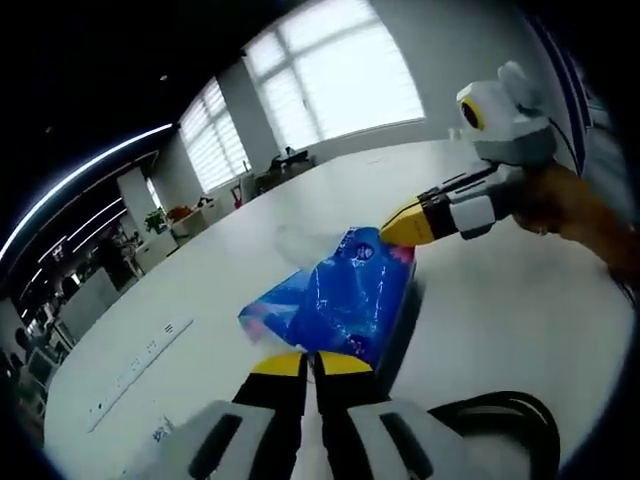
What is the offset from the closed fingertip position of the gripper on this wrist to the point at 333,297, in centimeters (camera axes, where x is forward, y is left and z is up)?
(0.8, -1.4, 2.2)

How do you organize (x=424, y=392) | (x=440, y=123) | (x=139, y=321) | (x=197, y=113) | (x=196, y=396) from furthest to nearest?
(x=197, y=113), (x=440, y=123), (x=139, y=321), (x=196, y=396), (x=424, y=392)

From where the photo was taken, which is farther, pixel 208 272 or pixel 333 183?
pixel 333 183

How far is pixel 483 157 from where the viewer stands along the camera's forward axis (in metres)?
0.141

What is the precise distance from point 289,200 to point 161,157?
573.5cm

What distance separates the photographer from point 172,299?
34.6 cm

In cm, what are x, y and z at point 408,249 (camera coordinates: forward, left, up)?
(16.2, -7.6, 0.3)

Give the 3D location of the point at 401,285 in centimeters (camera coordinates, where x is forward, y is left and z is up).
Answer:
(14.1, -6.1, -2.3)

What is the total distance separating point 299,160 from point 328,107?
2.297 ft

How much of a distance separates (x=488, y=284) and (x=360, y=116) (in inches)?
85.95

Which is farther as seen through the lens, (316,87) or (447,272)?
(316,87)

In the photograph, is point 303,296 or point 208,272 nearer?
point 303,296

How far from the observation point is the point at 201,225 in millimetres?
2832

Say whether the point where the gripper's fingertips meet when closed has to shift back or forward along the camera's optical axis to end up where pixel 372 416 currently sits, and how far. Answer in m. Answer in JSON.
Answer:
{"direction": "back", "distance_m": 0.074}

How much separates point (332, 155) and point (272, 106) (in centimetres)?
109.2

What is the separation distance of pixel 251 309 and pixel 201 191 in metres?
4.692

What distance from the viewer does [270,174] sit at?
2210 mm

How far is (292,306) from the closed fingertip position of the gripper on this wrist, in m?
0.023

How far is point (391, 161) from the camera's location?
0.748 m

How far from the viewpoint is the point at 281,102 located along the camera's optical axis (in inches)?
83.51

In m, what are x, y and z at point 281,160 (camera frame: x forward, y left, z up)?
(2.066, 0.360, 0.975)

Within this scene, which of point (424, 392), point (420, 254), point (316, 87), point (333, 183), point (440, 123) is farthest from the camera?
point (316, 87)

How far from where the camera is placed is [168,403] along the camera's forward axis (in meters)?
0.137

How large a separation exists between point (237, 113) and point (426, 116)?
100.28 inches

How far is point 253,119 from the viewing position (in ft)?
7.947

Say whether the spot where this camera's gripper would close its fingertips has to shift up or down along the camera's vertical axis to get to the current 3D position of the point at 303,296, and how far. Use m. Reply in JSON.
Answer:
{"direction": "up", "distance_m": 0.022}

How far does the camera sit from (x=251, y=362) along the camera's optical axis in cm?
17.0
